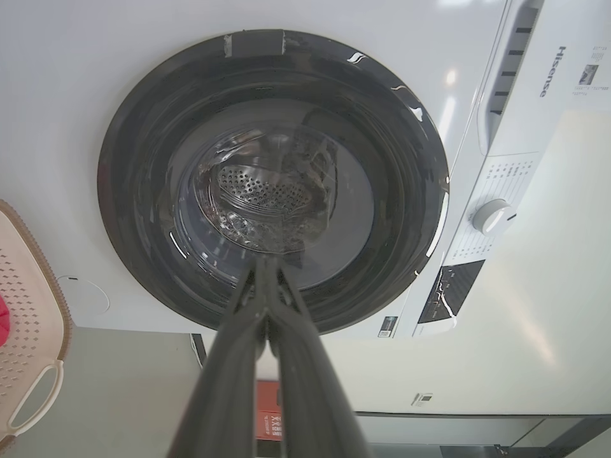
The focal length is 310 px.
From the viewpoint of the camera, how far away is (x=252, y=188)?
0.460m

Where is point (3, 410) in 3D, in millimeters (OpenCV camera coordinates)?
(-403, 246, 359)

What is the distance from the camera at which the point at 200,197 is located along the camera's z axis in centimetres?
44.2

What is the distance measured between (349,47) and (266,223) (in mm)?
281

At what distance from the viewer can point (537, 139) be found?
406 mm

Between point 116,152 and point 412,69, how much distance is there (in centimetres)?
35.4

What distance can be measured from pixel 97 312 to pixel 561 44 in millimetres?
821

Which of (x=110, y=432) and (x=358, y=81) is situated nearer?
(x=358, y=81)

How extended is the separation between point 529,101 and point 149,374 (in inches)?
46.37

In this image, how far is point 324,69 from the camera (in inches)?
12.16

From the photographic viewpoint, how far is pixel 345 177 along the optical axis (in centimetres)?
43.5

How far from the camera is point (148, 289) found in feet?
1.586

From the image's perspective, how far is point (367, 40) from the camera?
314 millimetres

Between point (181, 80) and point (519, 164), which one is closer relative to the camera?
point (181, 80)

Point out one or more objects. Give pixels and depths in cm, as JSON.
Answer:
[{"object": "laundry basket", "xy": [9, 343], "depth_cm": 41.5}]

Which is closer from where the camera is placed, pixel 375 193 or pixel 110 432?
pixel 375 193

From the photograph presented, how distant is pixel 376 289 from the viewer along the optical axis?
1.640 ft

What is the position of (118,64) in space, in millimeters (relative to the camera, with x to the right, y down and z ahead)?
(-211, -186, 317)
